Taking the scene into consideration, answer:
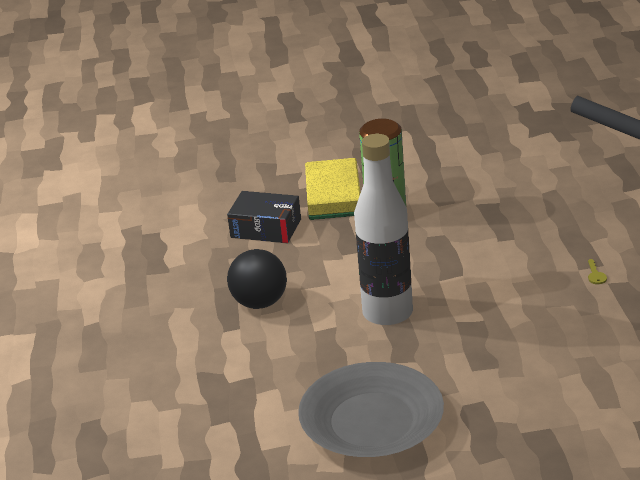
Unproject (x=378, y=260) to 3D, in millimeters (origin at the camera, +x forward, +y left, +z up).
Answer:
(1653, -66, -23)

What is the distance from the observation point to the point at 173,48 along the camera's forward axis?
92.94 inches

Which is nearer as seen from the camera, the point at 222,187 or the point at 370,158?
the point at 370,158

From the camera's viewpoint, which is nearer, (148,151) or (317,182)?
(317,182)

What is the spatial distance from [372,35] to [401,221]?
76.8 centimetres

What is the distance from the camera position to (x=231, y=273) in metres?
1.721

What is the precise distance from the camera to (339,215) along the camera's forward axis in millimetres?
1900

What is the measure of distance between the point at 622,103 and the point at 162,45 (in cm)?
75.4

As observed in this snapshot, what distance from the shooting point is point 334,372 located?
1607 millimetres

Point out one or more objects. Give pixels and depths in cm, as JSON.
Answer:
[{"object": "sponge", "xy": [332, 188], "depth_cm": 191.5}, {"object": "bottle", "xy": [382, 239], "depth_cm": 163.6}]

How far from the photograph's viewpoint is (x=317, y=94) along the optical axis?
218.9 cm

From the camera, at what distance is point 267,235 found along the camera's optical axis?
1864mm

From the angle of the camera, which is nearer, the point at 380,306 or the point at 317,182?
the point at 380,306

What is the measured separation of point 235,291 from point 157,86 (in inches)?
24.84

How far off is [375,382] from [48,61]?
3.312 feet

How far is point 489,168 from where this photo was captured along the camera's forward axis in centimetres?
197.3

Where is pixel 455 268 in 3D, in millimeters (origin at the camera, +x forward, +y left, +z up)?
(1786, -166, -35)

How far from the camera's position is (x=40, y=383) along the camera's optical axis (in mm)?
1667
